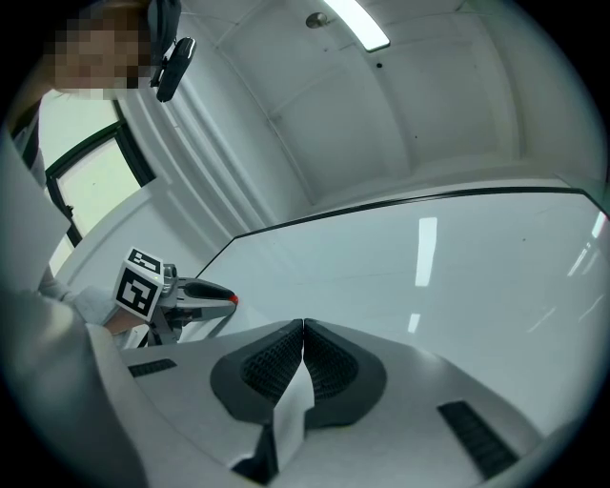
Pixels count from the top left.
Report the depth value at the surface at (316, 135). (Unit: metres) Approximately 1.534 m
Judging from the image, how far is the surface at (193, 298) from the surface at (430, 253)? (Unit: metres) Approximately 0.351 m
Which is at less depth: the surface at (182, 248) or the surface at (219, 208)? The surface at (182, 248)
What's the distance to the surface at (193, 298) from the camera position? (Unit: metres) Approximately 0.192 m
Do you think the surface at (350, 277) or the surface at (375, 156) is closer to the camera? The surface at (350, 277)
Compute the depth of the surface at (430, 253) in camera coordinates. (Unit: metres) Approximately 0.149 m
